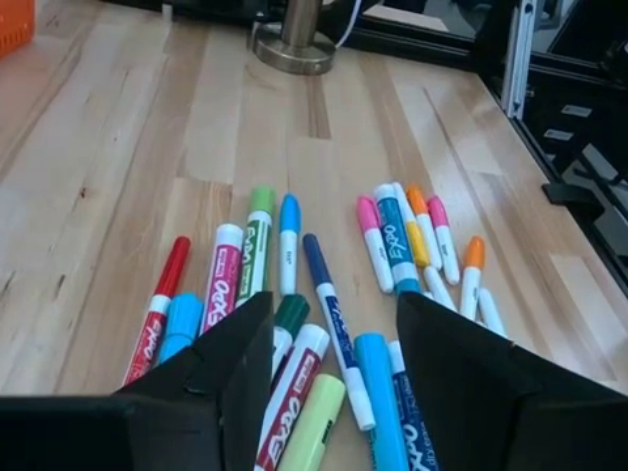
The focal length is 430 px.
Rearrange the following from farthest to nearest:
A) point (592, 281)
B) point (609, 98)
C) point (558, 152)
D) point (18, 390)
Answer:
point (558, 152) → point (609, 98) → point (592, 281) → point (18, 390)

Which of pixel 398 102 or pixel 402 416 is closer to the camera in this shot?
pixel 402 416

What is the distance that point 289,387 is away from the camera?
21.3cm

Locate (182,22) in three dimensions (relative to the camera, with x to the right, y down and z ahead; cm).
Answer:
(-15.7, -25.3, 49.8)

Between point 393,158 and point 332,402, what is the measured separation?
0.254 metres

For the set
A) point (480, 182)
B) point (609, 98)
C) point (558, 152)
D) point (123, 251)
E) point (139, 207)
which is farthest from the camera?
point (558, 152)

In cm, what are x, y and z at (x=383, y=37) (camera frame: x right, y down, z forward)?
(9.1, -26.1, 56.1)

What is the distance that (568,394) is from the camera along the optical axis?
0.059 meters

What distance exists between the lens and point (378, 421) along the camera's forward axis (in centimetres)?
21.3

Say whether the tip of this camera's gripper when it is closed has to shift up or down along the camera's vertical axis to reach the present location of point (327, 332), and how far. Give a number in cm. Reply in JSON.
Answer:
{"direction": "down", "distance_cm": 4.0}

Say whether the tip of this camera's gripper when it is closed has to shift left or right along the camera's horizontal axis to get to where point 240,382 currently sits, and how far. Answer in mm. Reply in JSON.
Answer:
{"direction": "left", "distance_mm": 19}

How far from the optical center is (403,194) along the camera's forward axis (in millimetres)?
351

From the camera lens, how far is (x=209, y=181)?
0.326 metres

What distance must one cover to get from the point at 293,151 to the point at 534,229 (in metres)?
0.224

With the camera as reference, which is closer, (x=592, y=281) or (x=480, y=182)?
(x=592, y=281)

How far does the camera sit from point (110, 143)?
0.329m

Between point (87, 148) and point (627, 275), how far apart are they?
452 mm

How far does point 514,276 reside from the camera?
33.3cm

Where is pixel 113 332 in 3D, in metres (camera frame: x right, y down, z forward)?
(-0.110, 0.053, 0.228)

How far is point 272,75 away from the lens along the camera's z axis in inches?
18.16

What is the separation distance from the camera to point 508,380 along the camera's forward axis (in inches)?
2.50

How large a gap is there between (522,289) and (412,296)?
26.0 cm

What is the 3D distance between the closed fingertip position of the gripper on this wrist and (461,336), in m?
0.037

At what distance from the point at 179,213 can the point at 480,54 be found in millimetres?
484

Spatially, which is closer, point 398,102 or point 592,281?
point 592,281

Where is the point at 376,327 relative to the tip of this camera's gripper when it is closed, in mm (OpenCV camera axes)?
(32, 39, 160)

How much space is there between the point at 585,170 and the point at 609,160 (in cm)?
21.1
